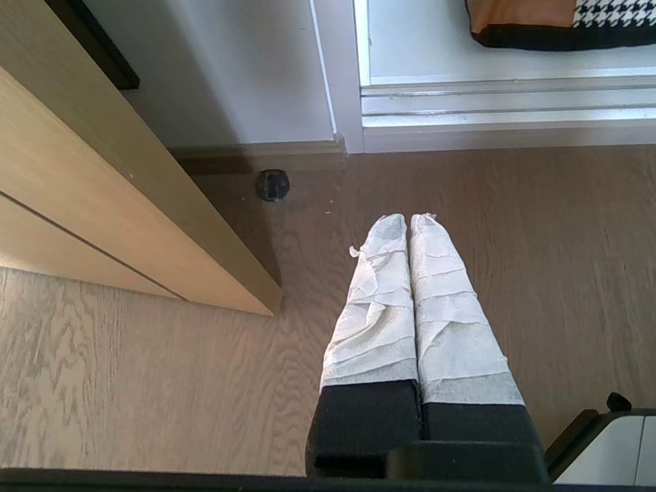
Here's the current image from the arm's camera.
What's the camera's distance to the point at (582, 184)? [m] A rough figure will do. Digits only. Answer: 0.78
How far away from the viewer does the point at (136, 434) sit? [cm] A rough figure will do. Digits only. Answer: 71
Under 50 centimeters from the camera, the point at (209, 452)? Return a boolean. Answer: False
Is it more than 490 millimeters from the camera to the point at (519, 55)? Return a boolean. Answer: True
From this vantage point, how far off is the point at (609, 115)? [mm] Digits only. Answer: 744
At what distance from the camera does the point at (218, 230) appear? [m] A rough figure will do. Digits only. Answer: 0.46
